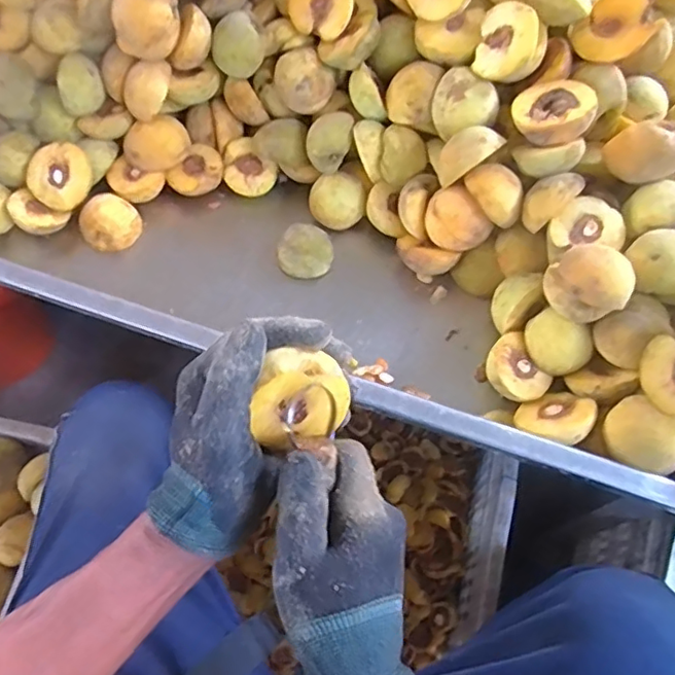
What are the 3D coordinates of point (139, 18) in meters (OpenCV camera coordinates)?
(-0.185, -0.298, 0.563)

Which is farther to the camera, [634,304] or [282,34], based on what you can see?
[282,34]

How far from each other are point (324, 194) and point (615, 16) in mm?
314

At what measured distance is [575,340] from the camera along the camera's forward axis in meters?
0.532

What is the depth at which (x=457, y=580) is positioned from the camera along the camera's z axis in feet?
2.416

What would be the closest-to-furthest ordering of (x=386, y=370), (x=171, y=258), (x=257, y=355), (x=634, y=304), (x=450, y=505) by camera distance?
(x=257, y=355)
(x=634, y=304)
(x=386, y=370)
(x=171, y=258)
(x=450, y=505)

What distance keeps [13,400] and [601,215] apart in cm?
95.4

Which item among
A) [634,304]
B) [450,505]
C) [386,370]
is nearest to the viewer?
[634,304]

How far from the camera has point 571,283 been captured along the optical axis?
0.494 meters

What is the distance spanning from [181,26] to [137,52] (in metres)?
0.053

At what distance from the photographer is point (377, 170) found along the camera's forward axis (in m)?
0.614

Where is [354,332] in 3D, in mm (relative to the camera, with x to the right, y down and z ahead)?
(17, -5, 609)

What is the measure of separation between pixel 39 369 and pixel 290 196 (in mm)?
608

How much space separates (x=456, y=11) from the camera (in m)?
0.568

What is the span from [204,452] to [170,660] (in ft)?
0.783

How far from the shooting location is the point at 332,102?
2.127 ft

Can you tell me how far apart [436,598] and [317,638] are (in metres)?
0.475

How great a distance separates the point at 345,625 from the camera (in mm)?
313

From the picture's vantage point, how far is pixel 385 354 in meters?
0.600

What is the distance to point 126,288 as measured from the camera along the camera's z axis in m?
0.698

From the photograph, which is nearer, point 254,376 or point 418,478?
point 254,376

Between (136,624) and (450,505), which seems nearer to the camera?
(136,624)

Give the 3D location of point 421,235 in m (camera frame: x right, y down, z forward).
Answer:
(0.086, -0.105, 0.617)
